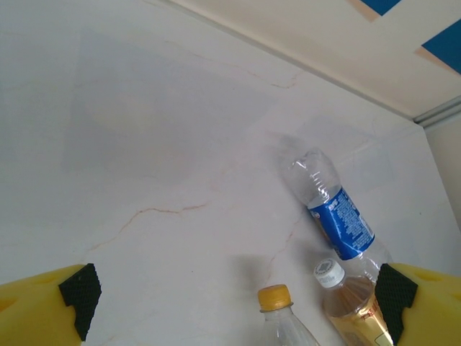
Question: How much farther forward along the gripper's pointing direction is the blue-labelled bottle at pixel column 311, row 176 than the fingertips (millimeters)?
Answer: approx. 238mm

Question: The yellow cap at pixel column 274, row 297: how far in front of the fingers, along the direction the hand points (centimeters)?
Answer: approx. 11.3cm

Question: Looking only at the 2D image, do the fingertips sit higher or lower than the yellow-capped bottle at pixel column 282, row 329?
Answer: higher

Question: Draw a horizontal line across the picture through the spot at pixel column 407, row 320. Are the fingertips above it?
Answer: yes

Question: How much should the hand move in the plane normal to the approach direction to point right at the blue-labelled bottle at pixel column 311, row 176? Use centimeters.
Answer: right by 9.4cm, down by 8.0cm

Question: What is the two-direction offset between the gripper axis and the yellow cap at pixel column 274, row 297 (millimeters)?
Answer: right by 38mm, down by 142mm

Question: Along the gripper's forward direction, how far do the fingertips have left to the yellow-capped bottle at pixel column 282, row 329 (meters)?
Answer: approx. 0.097m

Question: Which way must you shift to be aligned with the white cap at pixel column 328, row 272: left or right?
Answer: right

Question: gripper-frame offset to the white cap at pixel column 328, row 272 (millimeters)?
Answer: right by 104mm, down by 159mm, forward by 161mm

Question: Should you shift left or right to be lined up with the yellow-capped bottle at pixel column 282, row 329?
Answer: right

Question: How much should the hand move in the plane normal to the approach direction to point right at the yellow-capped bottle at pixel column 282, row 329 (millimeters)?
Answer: right by 44mm, down by 164mm

